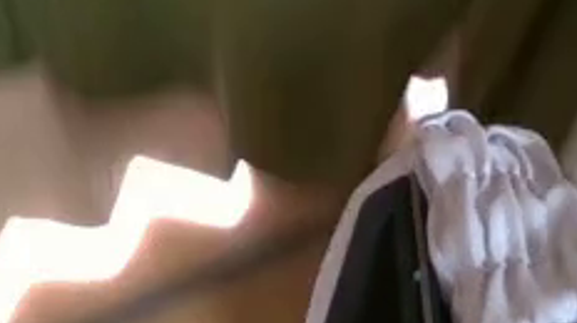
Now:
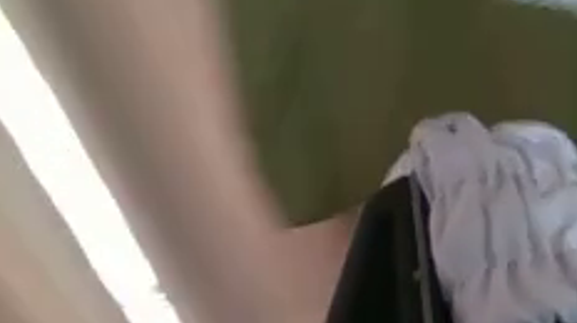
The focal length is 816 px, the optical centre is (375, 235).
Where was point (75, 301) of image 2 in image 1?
out of view
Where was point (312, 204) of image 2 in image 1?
[1, 51]
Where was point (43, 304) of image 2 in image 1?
out of view
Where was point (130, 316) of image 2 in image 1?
out of view
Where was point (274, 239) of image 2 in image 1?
out of view
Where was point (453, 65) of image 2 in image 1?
out of view
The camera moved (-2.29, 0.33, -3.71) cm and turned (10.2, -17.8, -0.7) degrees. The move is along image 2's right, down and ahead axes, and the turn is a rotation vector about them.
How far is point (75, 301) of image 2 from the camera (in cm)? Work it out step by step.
Match in image 1: out of view, so can't triangulate
Depth: about 79.8 cm
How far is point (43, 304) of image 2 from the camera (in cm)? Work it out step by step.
Match in image 1: out of view, so can't triangulate
Depth: about 80.9 cm
